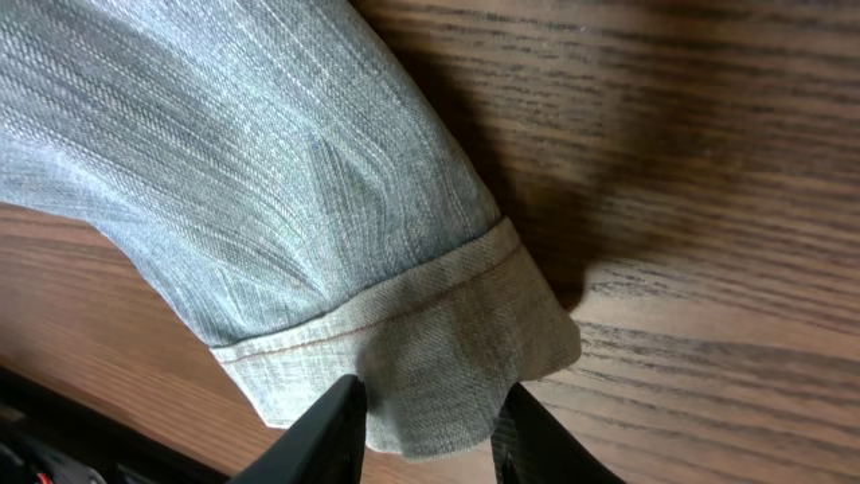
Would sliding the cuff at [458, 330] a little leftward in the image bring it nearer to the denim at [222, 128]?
yes

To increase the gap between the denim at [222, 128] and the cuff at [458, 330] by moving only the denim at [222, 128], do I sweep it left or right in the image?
left

